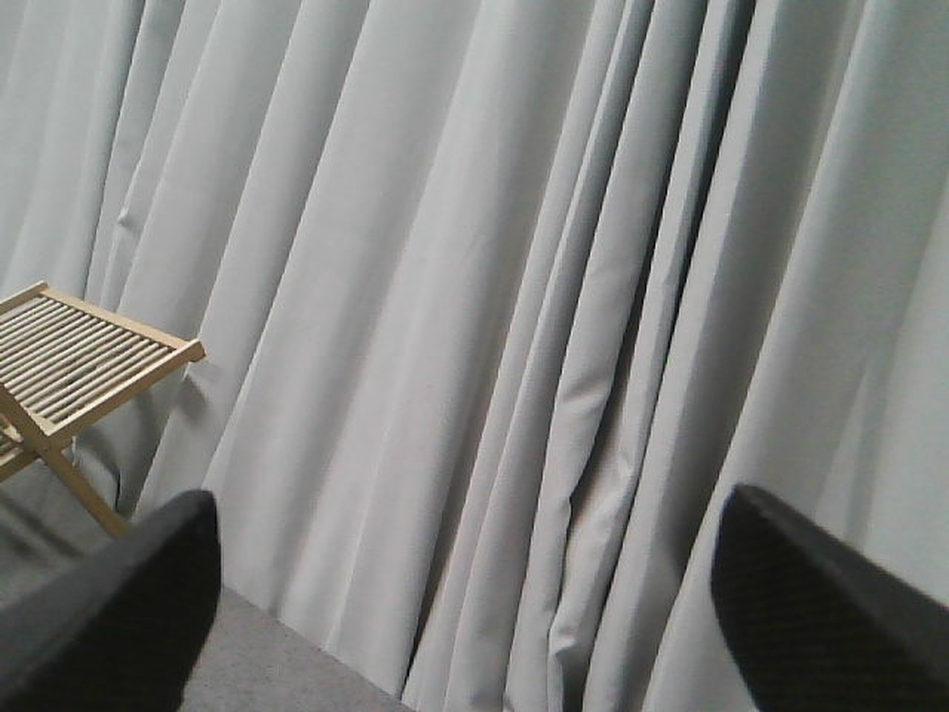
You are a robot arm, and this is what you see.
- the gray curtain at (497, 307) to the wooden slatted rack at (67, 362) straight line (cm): 57.0
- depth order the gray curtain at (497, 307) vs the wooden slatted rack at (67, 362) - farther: wooden slatted rack
